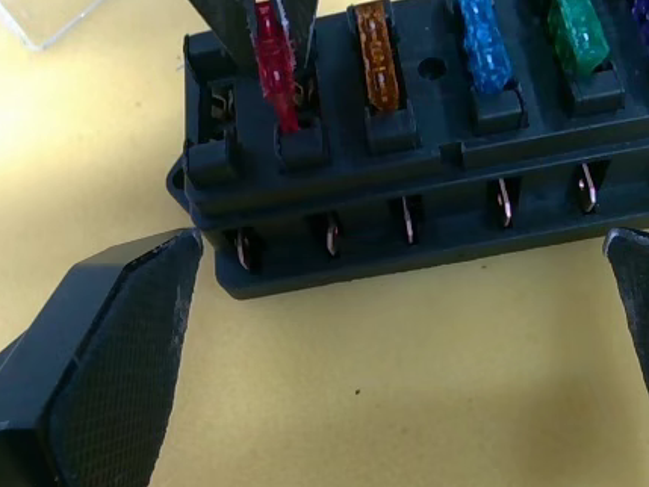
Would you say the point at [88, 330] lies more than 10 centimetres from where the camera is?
no
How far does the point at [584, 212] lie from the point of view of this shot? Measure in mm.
~114 millimetres
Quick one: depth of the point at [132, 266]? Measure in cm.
~8 centimetres
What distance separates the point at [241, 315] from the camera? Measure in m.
~0.13 metres
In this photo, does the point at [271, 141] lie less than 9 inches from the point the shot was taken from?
yes
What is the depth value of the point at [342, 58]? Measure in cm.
~11 centimetres
